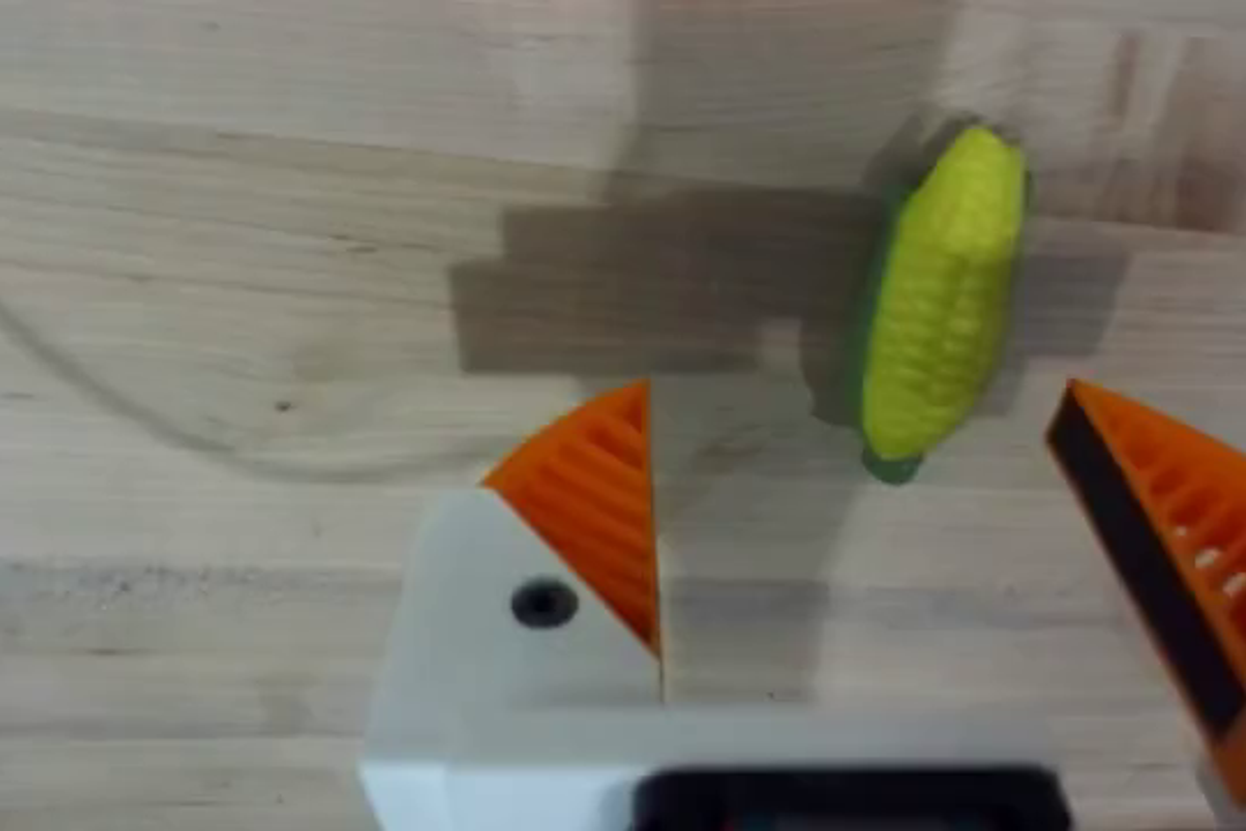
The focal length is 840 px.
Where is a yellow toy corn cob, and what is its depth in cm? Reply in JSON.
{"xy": [944, 266], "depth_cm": 19.5}
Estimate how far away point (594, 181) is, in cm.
21.0
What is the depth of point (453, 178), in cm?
20.7
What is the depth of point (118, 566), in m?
0.250
